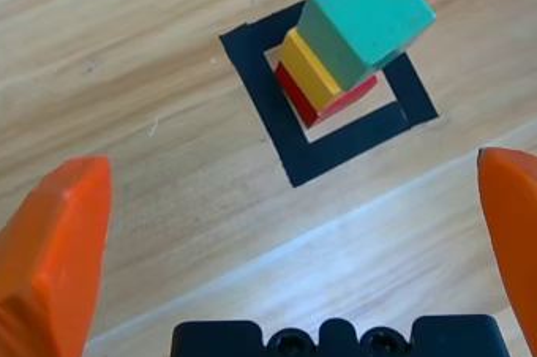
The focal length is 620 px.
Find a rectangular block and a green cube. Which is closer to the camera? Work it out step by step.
Rectangular block: at (310, 73), depth ≈ 30.7 cm
Green cube: at (365, 18), depth ≈ 26.4 cm
Comparison: 26.4 < 30.7
Closer to the camera: green cube
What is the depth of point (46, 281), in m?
0.095
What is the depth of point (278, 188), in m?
0.369
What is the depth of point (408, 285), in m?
0.365
